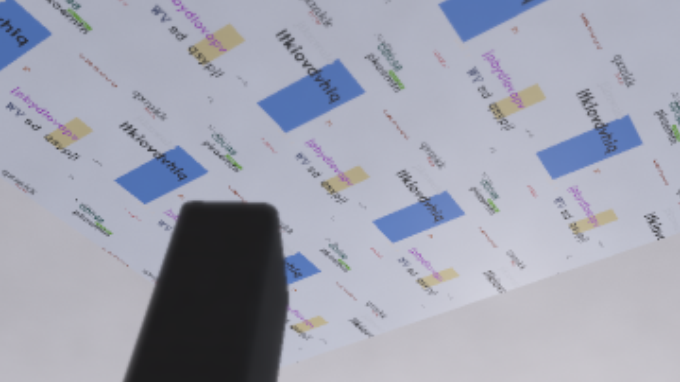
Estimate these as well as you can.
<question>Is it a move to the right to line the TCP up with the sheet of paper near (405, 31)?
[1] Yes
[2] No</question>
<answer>[2] No</answer>
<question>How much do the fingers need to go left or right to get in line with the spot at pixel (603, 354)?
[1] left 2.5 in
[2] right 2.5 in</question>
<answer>[2] right 2.5 in</answer>
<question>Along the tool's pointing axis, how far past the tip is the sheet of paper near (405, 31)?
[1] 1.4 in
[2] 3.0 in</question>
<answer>[2] 3.0 in</answer>
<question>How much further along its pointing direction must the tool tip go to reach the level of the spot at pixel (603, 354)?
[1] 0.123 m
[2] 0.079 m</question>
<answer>[2] 0.079 m</answer>
